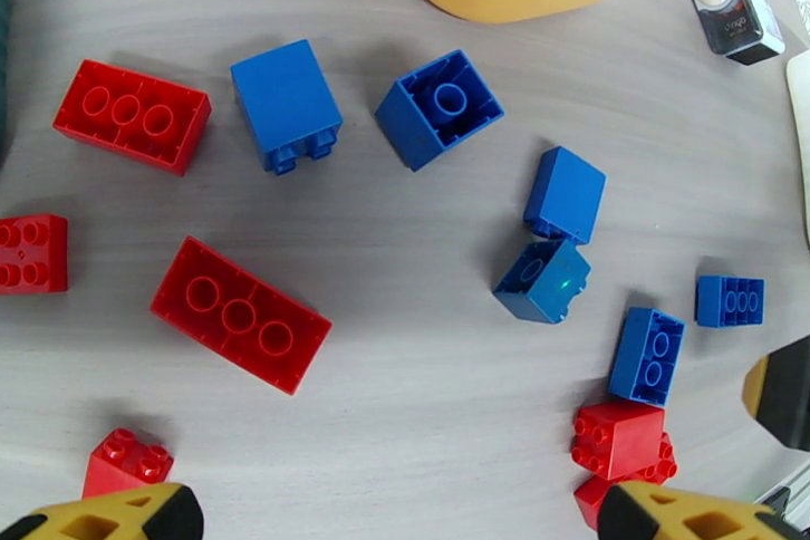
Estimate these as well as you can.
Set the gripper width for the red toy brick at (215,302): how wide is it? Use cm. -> 3.1 centimetres
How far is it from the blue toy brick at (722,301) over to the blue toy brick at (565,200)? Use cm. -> 13.9 centimetres
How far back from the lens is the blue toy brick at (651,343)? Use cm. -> 21.8 centimetres
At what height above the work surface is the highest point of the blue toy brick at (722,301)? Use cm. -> 2.4 centimetres
